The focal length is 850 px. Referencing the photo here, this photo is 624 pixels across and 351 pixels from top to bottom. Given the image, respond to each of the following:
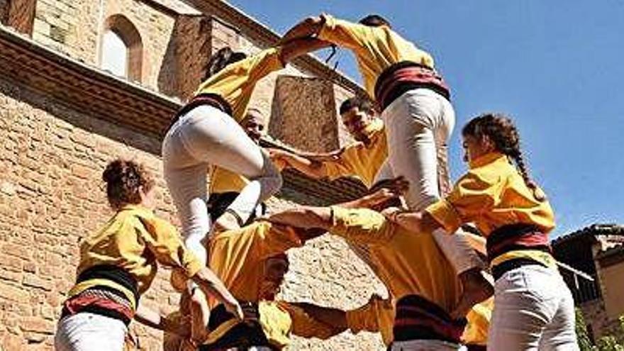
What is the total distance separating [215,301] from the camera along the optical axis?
4.11m

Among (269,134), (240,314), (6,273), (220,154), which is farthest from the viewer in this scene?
(269,134)

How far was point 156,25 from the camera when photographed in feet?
56.1

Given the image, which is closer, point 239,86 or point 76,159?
point 239,86

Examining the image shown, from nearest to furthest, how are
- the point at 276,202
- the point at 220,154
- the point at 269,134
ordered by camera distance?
the point at 220,154, the point at 276,202, the point at 269,134

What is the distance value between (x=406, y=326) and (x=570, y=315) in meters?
0.73

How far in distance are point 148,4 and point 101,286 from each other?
14.1 metres

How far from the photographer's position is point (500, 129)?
402cm

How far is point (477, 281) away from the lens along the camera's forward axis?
3746 mm

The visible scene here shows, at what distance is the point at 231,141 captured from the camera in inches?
181

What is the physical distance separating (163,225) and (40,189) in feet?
23.0

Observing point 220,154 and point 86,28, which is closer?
point 220,154

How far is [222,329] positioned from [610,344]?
13654 mm

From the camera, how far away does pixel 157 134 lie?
12156mm

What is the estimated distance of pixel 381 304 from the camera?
14.7ft

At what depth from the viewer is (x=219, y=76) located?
201 inches

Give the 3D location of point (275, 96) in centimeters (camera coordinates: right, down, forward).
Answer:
(-81, -175, 1888)

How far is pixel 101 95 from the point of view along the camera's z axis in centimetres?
1141

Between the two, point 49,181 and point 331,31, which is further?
point 49,181

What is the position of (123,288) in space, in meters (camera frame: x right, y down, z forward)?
(-0.85, 0.51, 3.83)

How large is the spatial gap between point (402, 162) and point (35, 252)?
6.99m

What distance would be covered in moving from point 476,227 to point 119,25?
13.8 metres

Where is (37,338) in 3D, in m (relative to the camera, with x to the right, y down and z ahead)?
(-3.12, 1.86, 9.68)
